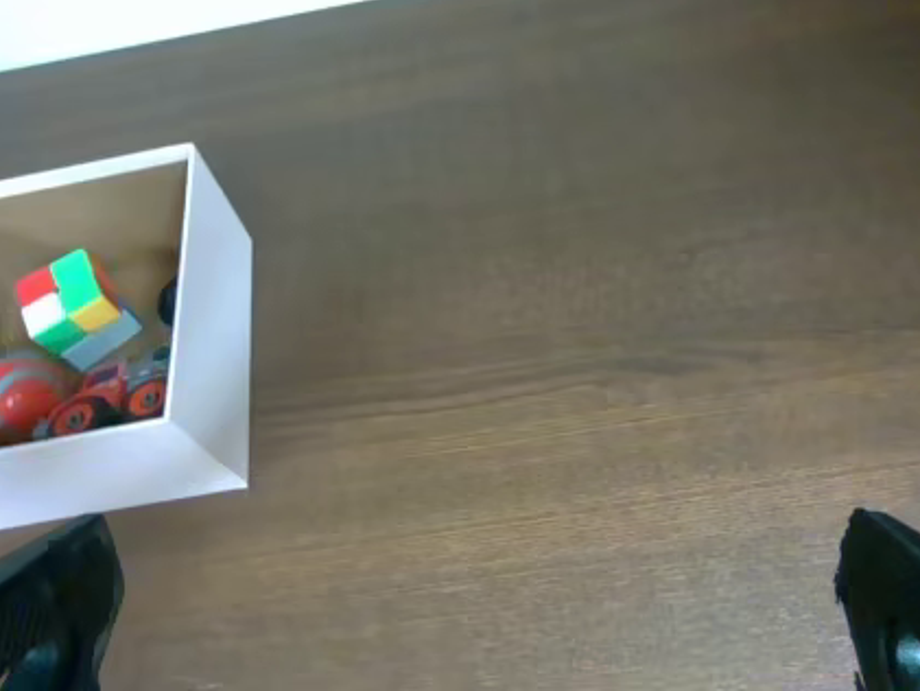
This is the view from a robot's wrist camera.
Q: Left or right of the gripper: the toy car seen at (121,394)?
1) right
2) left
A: 2)
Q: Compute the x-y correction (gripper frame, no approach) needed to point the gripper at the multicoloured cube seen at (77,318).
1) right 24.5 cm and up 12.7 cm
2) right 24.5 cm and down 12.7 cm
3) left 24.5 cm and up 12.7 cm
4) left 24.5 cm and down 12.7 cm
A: 4)
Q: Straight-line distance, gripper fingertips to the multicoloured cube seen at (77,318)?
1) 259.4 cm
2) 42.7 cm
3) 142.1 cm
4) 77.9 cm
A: 2)
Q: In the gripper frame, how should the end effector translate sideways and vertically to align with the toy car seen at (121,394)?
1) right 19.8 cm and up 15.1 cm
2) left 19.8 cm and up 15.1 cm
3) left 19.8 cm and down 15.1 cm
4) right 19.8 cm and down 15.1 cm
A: 3)
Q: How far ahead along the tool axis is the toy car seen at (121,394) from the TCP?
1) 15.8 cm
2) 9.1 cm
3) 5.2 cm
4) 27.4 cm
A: 4)
